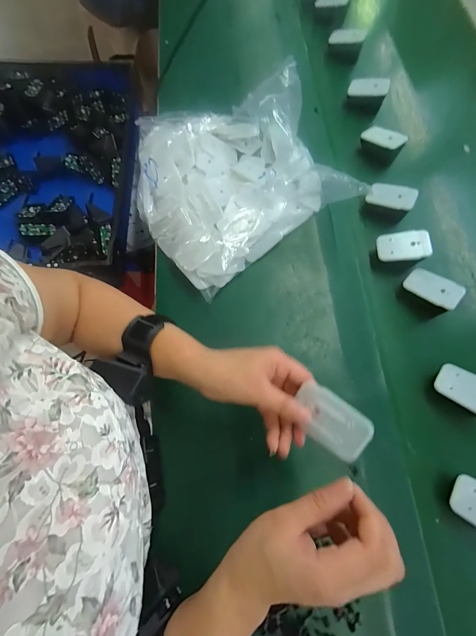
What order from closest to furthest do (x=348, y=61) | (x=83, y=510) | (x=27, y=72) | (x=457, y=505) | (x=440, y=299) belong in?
1. (x=83, y=510)
2. (x=457, y=505)
3. (x=440, y=299)
4. (x=348, y=61)
5. (x=27, y=72)

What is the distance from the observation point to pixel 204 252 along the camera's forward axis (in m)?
0.402

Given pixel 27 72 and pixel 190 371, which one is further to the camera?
pixel 27 72

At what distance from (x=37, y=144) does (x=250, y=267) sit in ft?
2.051

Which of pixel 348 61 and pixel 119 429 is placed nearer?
pixel 119 429

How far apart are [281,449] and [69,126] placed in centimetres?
84.7

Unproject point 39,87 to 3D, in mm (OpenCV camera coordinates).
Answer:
(-459, -532, 681)

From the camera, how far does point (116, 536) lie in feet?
0.623

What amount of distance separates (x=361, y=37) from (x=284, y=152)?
342 mm

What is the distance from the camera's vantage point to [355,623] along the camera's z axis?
0.299 meters

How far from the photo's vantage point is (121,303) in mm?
338

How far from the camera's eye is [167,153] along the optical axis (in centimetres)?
42.8

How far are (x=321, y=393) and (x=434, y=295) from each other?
244 millimetres

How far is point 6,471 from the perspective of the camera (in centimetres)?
15.0

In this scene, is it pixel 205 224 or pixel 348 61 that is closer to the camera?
pixel 205 224

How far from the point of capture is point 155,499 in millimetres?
316

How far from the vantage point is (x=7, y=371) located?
184 mm

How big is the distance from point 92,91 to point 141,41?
529 mm

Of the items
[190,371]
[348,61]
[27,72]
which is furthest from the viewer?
[27,72]

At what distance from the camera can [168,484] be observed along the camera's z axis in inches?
15.80

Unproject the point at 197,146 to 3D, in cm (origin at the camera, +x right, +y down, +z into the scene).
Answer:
(-6.2, -26.0, 44.8)

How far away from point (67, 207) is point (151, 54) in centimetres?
88.8

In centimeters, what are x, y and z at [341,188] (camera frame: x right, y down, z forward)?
(13.3, -16.7, 38.0)
